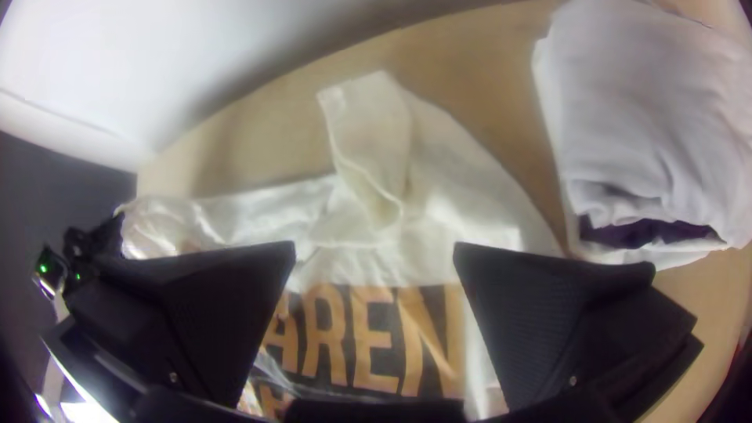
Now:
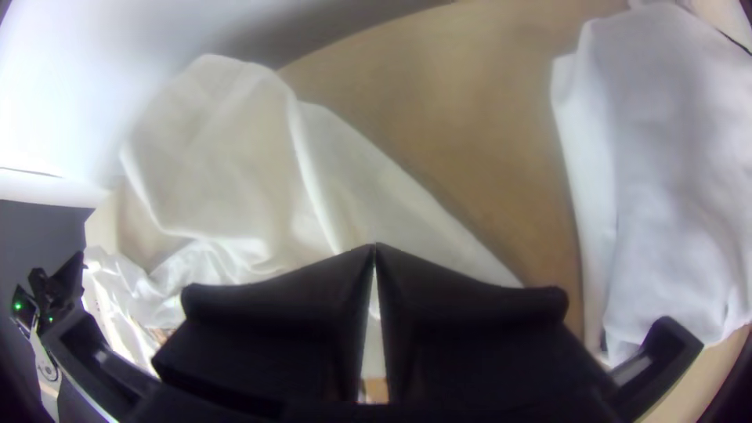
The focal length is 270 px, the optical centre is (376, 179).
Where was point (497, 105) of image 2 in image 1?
[496, 67]
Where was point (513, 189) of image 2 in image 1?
[504, 114]
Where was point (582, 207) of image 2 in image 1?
[552, 128]
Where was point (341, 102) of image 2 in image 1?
[399, 63]
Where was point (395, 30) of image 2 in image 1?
[436, 24]
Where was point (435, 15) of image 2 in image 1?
[461, 16]
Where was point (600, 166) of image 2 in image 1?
[558, 96]
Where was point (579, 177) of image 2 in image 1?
[549, 108]
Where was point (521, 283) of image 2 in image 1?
[511, 176]
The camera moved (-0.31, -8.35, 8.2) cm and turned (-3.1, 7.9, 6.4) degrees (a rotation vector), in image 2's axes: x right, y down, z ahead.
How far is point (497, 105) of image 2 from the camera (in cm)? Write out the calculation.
Match in image 1: (496, 67)
Lens distortion: too large to triangulate
Estimated depth ~ 14.3 cm
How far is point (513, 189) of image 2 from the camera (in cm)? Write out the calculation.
Match in image 1: (504, 114)
Lens distortion: too large to triangulate
Estimated depth ~ 13.7 cm
